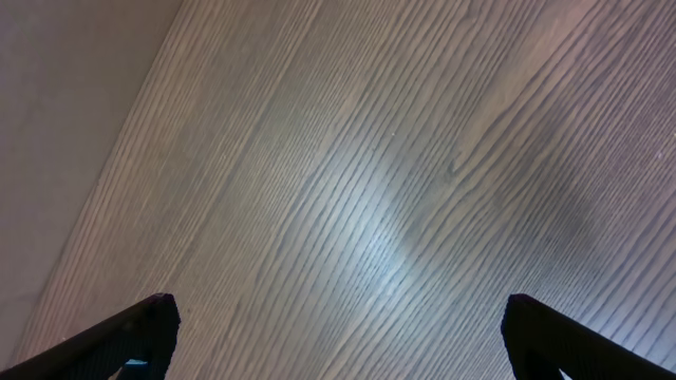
Q1. Roughly how far is the point at (472,62) from the point at (73,344) in the actual scene? A rough figure will do. Write numbers in words.
A1. three hundred fifty-one millimetres

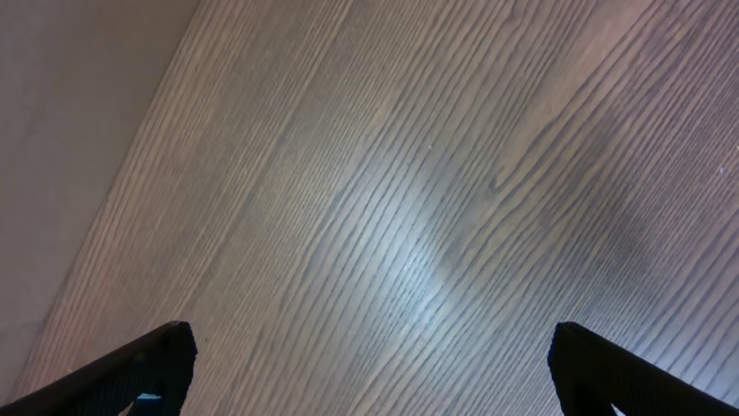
Q2. Roughly how far is the point at (672,270) from the point at (506,116) in the actual scene? A rough figure will do. Write numbers in words.
A2. one hundred seventy-nine millimetres

